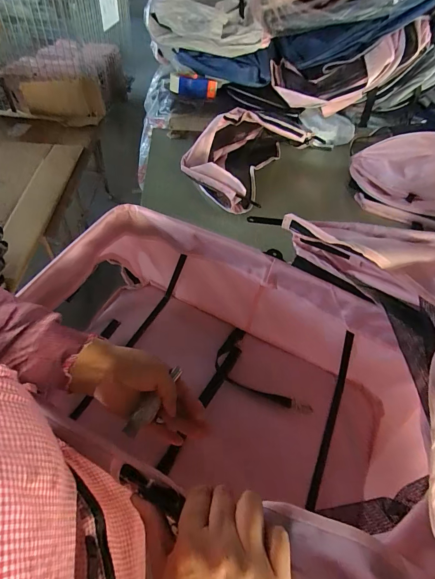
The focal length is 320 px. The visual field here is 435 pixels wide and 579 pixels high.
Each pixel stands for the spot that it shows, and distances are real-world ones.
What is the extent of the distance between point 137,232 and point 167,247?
5.8 cm

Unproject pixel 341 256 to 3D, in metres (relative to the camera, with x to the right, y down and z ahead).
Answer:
(0.176, -0.048, 0.462)

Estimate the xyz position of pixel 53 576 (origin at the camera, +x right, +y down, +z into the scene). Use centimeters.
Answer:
(-9.8, 17.1, 19.2)

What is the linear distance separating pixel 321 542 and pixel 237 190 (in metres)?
0.809

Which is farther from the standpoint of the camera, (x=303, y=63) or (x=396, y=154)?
(x=303, y=63)

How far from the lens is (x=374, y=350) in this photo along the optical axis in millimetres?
542

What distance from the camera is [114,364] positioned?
35.5cm

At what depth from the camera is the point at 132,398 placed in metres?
0.363

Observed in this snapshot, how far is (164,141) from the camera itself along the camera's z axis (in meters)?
1.248

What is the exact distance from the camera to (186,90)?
1.300 m

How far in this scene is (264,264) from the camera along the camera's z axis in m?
0.482

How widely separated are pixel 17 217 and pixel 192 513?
132.3cm

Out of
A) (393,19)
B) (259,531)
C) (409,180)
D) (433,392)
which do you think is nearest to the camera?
(259,531)

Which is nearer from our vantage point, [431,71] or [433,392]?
[433,392]

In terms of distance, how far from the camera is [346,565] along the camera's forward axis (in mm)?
251

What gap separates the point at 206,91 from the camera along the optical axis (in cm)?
128.1

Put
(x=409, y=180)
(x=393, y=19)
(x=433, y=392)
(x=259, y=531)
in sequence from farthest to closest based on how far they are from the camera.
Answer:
(x=393, y=19)
(x=409, y=180)
(x=433, y=392)
(x=259, y=531)

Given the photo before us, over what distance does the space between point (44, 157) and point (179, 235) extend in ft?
3.872

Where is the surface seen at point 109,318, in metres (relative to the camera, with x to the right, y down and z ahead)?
(-0.217, 0.058, 0.635)

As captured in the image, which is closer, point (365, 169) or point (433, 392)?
point (433, 392)

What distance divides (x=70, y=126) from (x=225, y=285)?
1.562 metres

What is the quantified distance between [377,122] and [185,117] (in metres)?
0.755

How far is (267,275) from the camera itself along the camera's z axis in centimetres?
49.0
